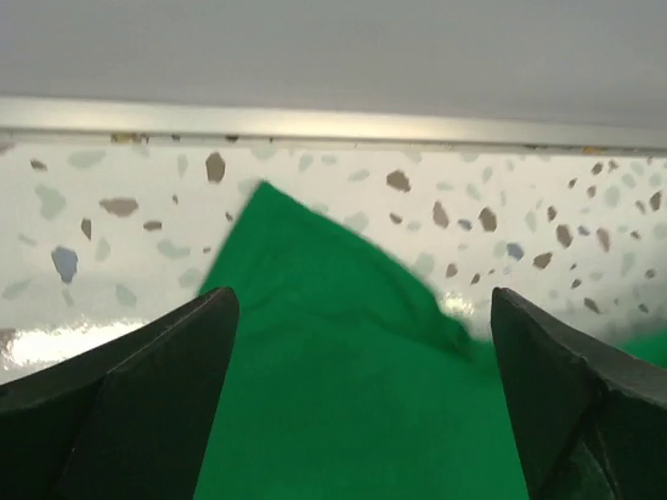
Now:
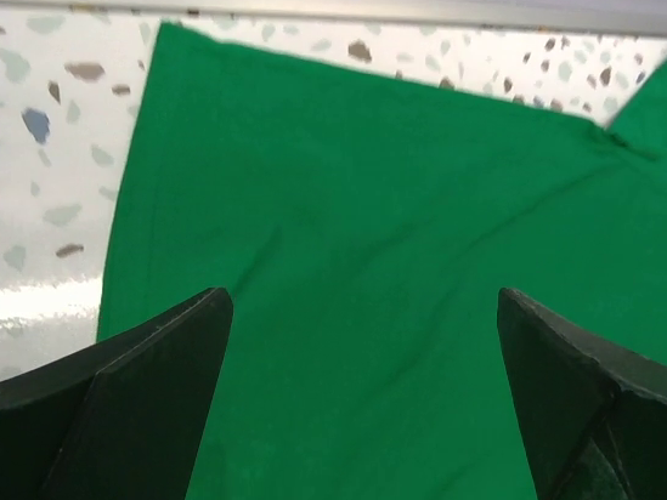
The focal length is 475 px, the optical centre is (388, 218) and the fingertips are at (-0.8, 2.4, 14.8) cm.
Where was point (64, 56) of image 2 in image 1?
[101, 191]
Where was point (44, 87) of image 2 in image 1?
[77, 225]
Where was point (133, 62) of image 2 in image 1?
[167, 196]
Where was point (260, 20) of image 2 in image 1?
[298, 146]
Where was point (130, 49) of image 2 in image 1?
[166, 182]
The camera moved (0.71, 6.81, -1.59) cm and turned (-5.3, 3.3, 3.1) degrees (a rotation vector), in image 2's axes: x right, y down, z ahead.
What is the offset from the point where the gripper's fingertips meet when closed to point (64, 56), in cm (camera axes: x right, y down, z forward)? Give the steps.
Match in image 1: (101, 191)
Lens distortion: small
With the camera's turn undone = (101, 191) rotated by (5.3, -3.3, -3.1) degrees = (57, 162)
Shift in y = 162 - 56 = 106 px
Pixels from centre = 162 - 218 = -56 px
Depth = (focal length * move down - pixels from centre * move ahead) / shift = (475 * 6.81 - (-56) * (-1.59)) / 106 = (3234.75 - 89.04) / 106 = 3145.71 / 106 = 29.7 cm
Right of the camera: about -20.5 cm
Down from the camera: about -10.3 cm
From the fingertips = (right, down, depth) - fingertips = (-20.5, -10.3, 29.7) - (-0.8, 2.4, 14.8) = (-19.7, -12.7, 14.9) cm
Would closing now pinch that exact spot? no
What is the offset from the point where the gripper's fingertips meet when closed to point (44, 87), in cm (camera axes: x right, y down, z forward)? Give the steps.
Match in image 1: (77, 225)
Lens distortion: small
With the camera's turn undone = (77, 225) rotated by (5.3, -3.3, -3.1) degrees = (36, 199)
Shift in y = 199 - 87 = 112 px
Pixels from centre = 199 - 218 = -19 px
Depth = (focal length * move down - pixels from centre * move ahead) / shift = (475 * 6.81 - (-19) * (-1.59)) / 112 = (3234.75 - 30.21) / 112 = 3204.54 / 112 = 28.6 cm
Right of the camera: about -21.0 cm
Down from the camera: about -8.0 cm
From the fingertips = (right, down, depth) - fingertips = (-21.0, -8.0, 28.6) - (-0.8, 2.4, 14.8) = (-20.2, -10.4, 13.8) cm
Would closing now pinch that exact spot? no
